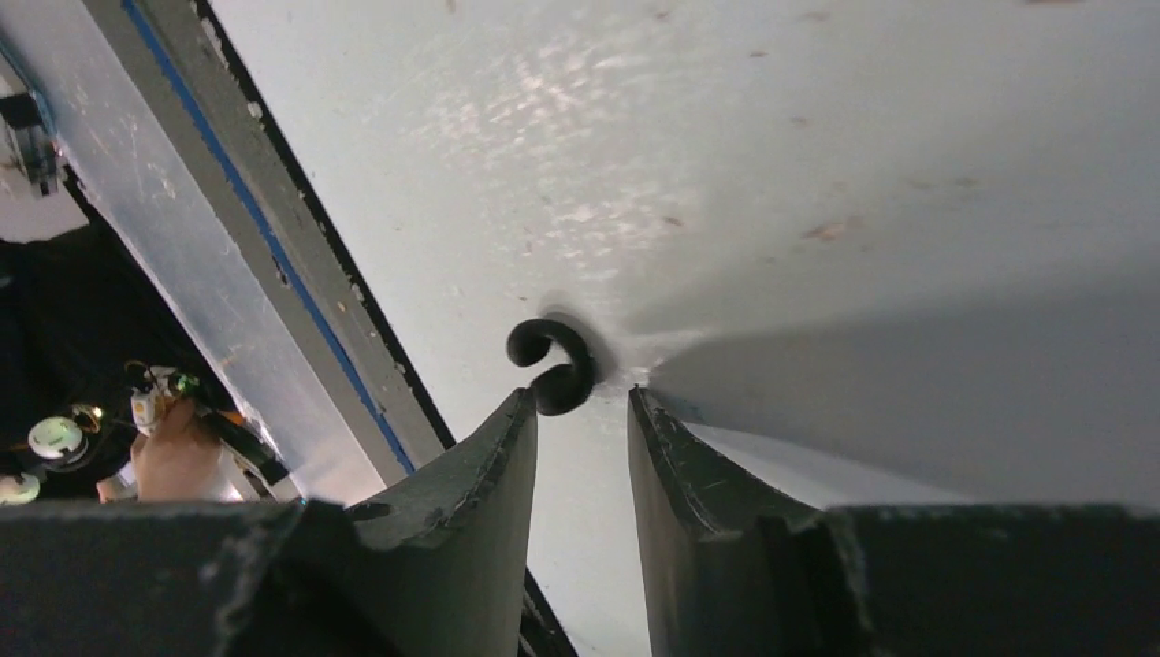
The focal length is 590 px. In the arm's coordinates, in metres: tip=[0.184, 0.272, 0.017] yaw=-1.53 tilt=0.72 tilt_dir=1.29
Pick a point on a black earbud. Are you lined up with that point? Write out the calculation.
Black earbud: pixel (561, 386)
Going straight down, the gripper lands at: (607, 377)
Gap right in the picture: about -0.010 m
Gap up in the picture: about -0.004 m
Picture right, in the arm's axes = (cos(yaw), sin(yaw)) = (cos(-1.53), sin(-1.53)) = (0.041, -0.999)
Picture up, in the arm's axes = (-sin(yaw), cos(yaw)) = (0.999, 0.041)
Move = gap right * picture right + gap up * picture up = -0.010 * (0.041, -0.999) + (-0.004) * (0.999, 0.041) = (-0.004, 0.010) m
Goal = tip + move = (0.184, 0.272) + (-0.004, 0.010) = (0.180, 0.282) m
Length of the move = sqrt((-0.004)^2 + 0.010^2) = 0.011 m
Lined up (within 0.02 m)? 0.011 < 0.02, so yes
